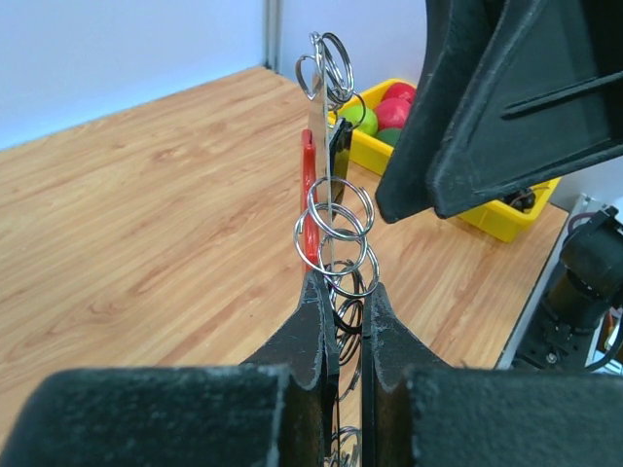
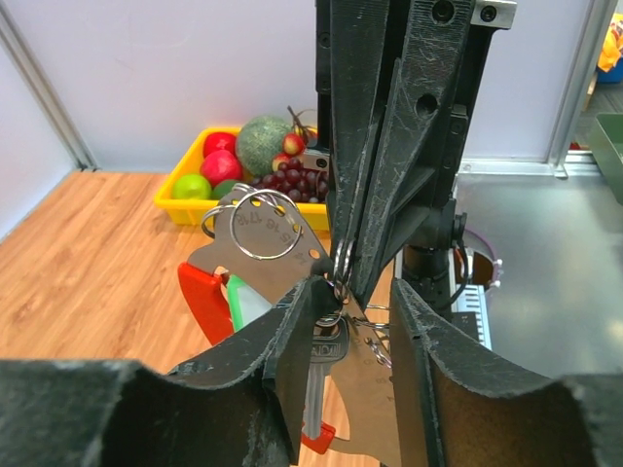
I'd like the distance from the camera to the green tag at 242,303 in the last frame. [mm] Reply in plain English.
Estimated at 165 mm.
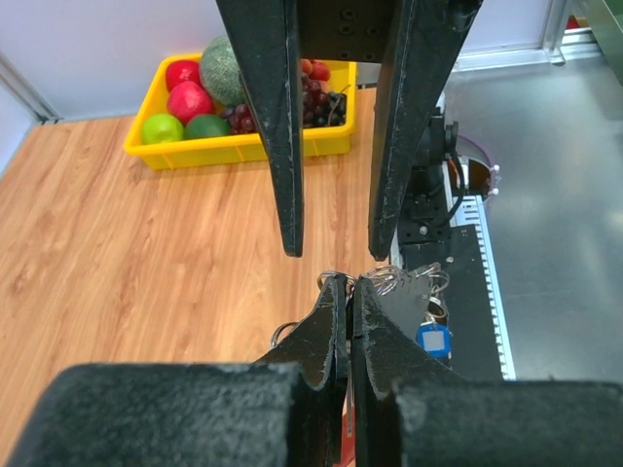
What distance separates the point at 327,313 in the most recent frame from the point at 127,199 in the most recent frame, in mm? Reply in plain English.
They're about 690 mm apart.
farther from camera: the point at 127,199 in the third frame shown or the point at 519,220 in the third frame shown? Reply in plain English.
The point at 127,199 in the third frame shown is more distant.
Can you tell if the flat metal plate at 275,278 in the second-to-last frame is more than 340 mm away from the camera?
No.
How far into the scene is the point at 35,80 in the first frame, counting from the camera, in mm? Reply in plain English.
650 mm, roughly.
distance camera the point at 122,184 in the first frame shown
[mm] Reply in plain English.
Estimated at 612 mm.
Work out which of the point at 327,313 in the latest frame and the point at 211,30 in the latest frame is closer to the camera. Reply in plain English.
The point at 327,313 in the latest frame, it seems.
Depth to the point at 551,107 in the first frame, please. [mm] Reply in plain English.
About 124 mm from the camera.
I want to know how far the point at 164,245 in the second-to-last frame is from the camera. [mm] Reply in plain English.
Around 746 mm.
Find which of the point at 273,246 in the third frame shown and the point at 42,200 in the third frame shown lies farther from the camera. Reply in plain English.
The point at 42,200 in the third frame shown is further away.
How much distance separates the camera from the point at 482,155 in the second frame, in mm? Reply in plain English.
I'd estimate 812 mm.
